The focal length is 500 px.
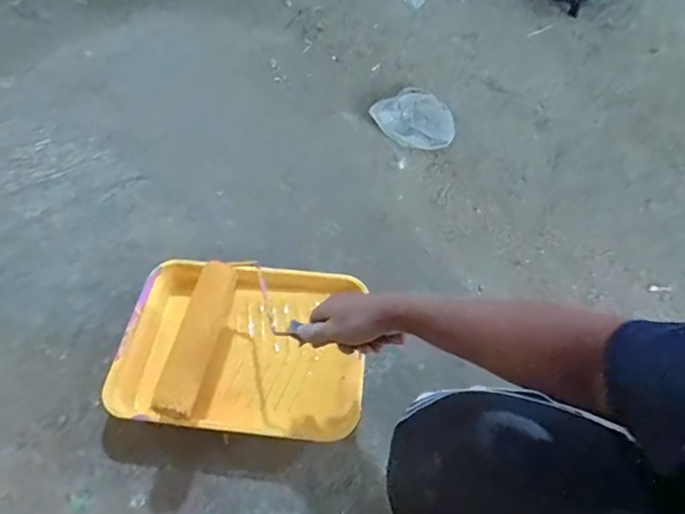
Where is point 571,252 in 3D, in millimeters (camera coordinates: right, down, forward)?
(482, -8, 1061)

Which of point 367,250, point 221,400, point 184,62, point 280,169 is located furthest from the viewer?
point 184,62

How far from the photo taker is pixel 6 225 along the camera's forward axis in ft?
3.49

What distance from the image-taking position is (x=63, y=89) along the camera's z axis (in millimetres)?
1364

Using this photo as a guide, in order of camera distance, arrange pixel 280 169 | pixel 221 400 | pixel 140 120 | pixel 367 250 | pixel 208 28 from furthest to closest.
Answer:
1. pixel 208 28
2. pixel 140 120
3. pixel 280 169
4. pixel 367 250
5. pixel 221 400

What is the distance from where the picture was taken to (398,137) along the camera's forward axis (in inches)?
49.85

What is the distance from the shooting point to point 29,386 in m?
0.86

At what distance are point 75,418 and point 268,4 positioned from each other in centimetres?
148.1

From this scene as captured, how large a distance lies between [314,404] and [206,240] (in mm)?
446

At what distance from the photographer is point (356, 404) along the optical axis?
74.2cm

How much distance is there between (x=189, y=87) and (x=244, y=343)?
832mm

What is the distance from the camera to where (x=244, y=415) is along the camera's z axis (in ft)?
2.54

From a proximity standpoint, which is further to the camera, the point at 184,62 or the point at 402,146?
the point at 184,62

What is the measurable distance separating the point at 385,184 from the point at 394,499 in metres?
0.82

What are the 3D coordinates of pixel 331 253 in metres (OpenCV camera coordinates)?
(-0.022, -0.007, 1.033)

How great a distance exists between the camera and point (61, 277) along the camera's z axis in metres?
0.96

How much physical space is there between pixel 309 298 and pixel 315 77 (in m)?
0.79

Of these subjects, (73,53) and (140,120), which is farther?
(73,53)

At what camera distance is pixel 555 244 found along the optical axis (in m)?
1.07

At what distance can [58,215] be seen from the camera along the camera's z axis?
1.07 meters

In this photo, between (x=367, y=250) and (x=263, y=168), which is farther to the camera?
(x=263, y=168)

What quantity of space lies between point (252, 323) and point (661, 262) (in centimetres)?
89.1

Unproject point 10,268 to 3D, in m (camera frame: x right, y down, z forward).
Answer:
(-0.650, 0.022, 0.987)
